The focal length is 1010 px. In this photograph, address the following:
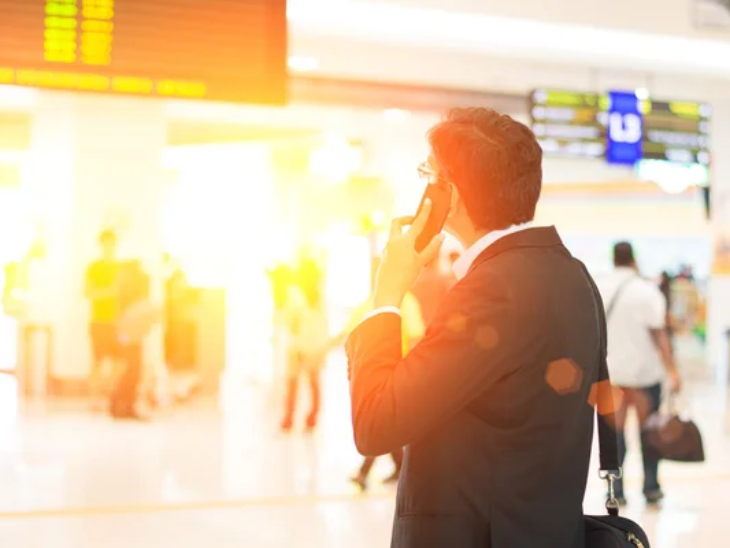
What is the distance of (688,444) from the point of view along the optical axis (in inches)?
214

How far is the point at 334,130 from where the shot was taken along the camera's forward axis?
50.0ft

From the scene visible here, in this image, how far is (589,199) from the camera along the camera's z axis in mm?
18358

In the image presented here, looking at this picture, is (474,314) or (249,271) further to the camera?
(249,271)

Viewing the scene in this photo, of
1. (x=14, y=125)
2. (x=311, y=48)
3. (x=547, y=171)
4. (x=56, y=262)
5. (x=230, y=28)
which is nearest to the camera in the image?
(x=230, y=28)

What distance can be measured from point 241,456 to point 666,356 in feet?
11.5

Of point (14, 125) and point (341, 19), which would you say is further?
point (14, 125)

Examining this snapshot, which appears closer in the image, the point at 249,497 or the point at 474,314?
the point at 474,314

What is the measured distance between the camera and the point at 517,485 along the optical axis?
61.3 inches

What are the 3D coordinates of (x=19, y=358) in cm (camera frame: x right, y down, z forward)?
(-409, 100, 1190)

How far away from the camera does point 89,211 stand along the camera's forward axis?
1189 centimetres

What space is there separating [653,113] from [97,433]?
634cm

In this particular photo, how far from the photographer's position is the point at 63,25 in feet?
12.0

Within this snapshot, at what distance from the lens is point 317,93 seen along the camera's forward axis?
9428mm

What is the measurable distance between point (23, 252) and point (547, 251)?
39.2 ft

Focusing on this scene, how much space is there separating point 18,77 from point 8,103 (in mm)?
9881

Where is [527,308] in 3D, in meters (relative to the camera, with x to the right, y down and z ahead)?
(0.25, 0.05, 1.53)

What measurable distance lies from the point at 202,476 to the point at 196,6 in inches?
158

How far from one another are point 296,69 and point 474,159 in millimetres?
8366

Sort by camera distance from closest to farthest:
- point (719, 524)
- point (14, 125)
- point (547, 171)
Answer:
point (719, 524)
point (14, 125)
point (547, 171)

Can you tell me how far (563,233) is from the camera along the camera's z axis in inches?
756

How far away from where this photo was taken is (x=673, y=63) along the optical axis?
8290 mm

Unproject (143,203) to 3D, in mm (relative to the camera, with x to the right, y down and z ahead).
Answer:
(-2635, -838, 11929)
